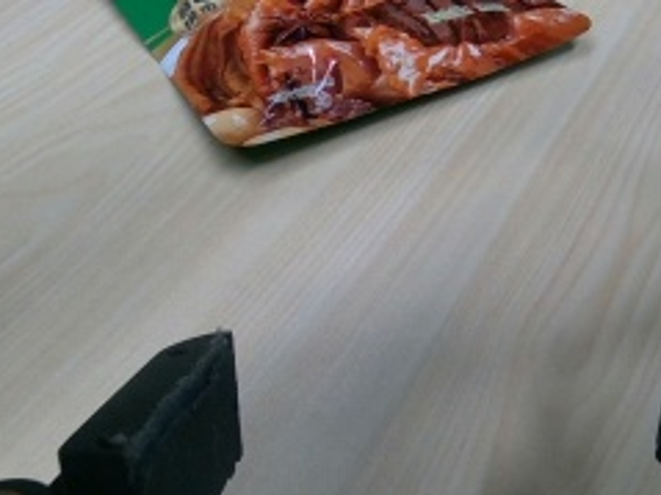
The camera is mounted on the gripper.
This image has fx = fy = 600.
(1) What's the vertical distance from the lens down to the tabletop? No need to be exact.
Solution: 0.14 metres
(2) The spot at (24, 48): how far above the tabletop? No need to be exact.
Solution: 0.00 metres
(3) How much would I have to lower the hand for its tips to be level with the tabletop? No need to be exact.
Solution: 0.04 metres
